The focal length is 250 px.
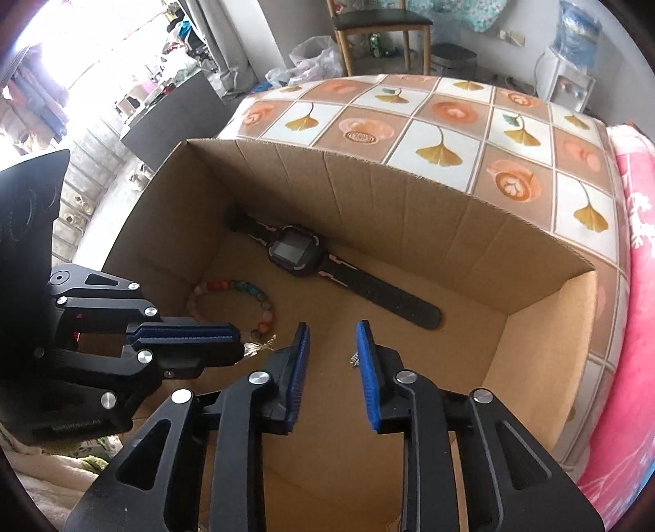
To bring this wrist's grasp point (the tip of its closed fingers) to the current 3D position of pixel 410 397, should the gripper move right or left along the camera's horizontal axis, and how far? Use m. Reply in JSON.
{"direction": "right", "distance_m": 0.023}

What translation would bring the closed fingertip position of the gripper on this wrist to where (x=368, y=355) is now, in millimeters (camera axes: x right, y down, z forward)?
(12, -3, -38)

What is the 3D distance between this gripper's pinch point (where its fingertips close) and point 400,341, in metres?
0.071

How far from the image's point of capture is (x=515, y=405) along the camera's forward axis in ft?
0.290

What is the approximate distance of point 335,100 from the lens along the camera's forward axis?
1.027 ft

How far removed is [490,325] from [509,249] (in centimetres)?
8.7

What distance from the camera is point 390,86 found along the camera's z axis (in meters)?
0.310

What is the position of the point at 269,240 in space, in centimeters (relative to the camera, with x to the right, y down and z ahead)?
(-6.0, -2.6, 22.4)

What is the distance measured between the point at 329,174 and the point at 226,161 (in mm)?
101

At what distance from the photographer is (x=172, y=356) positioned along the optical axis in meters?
0.089

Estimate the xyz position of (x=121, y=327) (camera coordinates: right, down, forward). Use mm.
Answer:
(-105, 29, 88)

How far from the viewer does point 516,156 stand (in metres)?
0.213

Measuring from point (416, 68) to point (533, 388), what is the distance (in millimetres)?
1574

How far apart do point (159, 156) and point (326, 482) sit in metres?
1.511

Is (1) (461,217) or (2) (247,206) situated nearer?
(1) (461,217)

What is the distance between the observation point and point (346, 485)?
0.143 meters

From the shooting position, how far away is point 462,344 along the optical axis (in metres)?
0.166

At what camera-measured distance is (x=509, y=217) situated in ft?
0.292

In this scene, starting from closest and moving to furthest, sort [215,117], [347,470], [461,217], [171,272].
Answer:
[461,217] → [347,470] → [171,272] → [215,117]

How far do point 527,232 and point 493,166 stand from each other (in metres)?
0.183

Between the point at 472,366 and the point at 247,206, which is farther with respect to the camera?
the point at 247,206

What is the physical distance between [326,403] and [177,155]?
0.793ft

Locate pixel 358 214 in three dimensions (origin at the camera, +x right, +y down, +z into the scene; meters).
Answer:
(0.016, -0.035, 0.158)

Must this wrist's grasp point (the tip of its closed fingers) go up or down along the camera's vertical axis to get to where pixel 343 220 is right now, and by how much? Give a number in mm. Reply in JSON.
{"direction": "up", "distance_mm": 71}

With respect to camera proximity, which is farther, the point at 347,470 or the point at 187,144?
the point at 187,144

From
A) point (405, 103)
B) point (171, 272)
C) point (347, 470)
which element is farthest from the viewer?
point (405, 103)

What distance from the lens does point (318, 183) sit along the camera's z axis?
150mm
